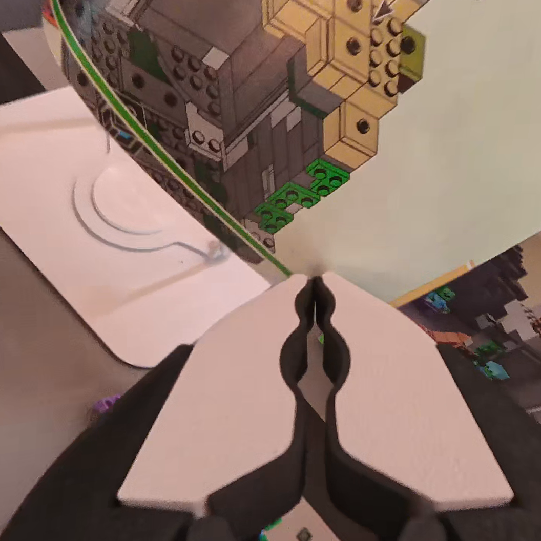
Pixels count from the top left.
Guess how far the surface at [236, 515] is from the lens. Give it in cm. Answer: Looks like 6.5 cm.
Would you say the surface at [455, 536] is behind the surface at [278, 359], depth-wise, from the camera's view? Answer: No.
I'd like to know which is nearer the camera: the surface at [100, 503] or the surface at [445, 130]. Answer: The surface at [100, 503] is closer.
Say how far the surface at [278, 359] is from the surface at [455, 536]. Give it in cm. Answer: I'd say 4.7 cm.
